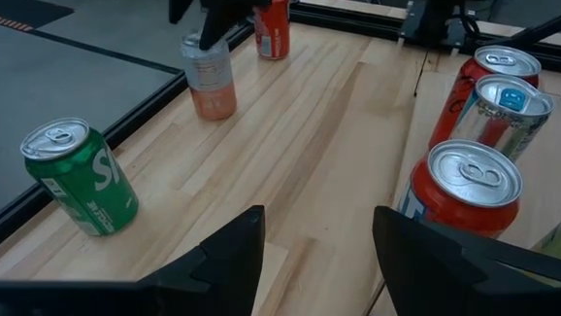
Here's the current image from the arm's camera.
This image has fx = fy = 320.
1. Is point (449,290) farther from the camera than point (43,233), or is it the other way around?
Point (43,233).
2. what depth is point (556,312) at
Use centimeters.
Approximately 4.0cm.
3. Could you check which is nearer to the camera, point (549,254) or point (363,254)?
Point (549,254).
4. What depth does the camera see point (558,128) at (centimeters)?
Approximately 39.2cm.
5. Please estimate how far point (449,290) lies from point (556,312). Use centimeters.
Approximately 2.4cm.
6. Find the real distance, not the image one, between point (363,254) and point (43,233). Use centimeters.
Approximately 35.7cm.
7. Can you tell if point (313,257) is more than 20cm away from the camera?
Yep.
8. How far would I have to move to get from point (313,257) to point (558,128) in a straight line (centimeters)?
Approximately 36.3cm.
